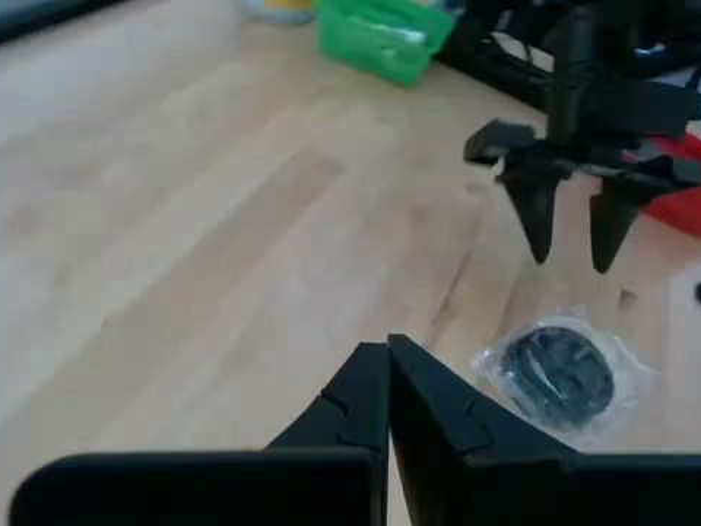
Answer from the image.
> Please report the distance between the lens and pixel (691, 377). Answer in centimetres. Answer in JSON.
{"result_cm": 39.6}
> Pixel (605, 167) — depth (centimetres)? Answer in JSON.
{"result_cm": 35.7}
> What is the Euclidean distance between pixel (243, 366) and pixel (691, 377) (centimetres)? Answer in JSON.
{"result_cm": 36.6}
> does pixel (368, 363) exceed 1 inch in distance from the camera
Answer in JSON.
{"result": true}
